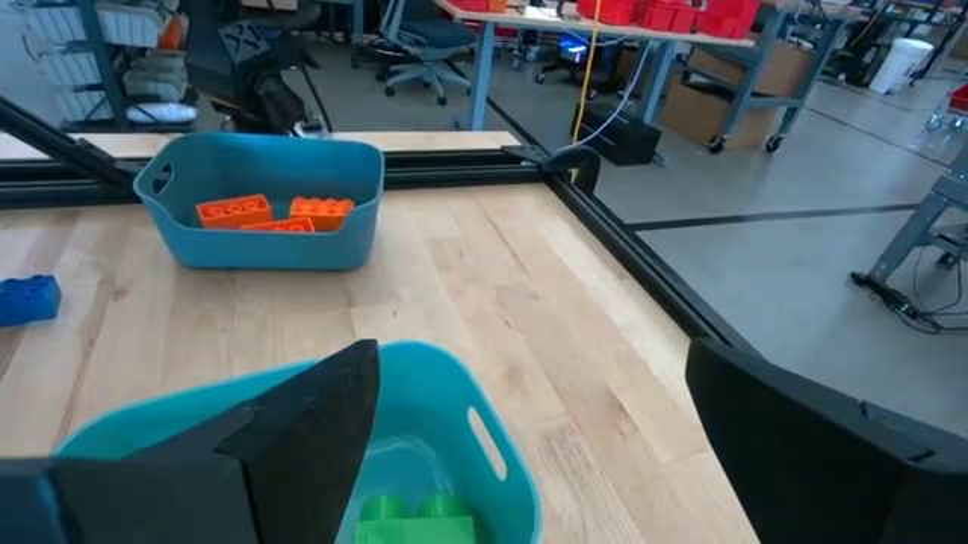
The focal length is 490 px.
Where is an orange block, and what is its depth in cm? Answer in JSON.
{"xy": [233, 212], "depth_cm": 47.4}
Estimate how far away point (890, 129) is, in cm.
448.2
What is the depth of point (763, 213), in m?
2.765
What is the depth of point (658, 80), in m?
3.184
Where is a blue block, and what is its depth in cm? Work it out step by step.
Position in the image: (27, 295)
Edges: (25, 278), (32, 320)
Span in the image = sqrt((32 - 25)^2 + (320 - 278)^2) = 43 px
Physical span ≈ 3.3 cm
Depth = focal length * physical span / span in the image = 490 * 3.3 / 43 = 37.6 cm
